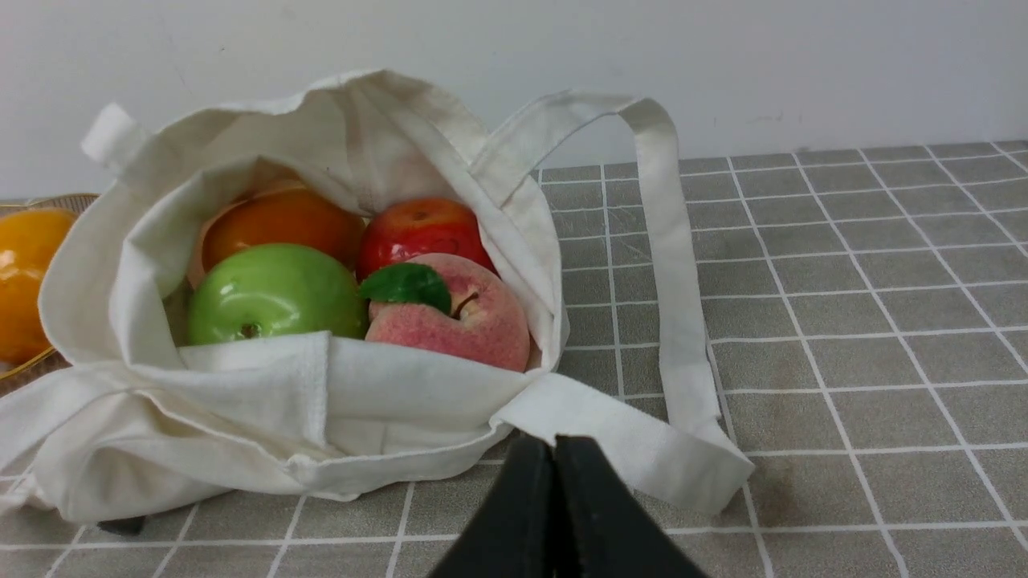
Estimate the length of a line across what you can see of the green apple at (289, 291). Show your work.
Real size ≈ 6.6 cm
Edge pixels: (193, 295), (356, 289)
Apparent size = sqrt((356 - 193)^2 + (295 - 289)^2) = 163 px
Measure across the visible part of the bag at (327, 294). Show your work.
Real size ≈ 28.4 cm
Edge pixels: (39, 299), (698, 289)
Apparent size = sqrt((698 - 39)^2 + (299 - 289)^2) = 659 px
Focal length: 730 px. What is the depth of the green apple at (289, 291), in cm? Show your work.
Distance from the camera = focal length * real size / apparent size = 730 * 6.6 / 163 = 29.6 cm
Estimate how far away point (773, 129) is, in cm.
51.9
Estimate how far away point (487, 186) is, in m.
0.33
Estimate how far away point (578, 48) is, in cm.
49.2
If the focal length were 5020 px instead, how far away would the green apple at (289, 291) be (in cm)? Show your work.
Distance from the camera = focal length * real size / apparent size = 5020 * 6.6 / 163 = 203.3 cm
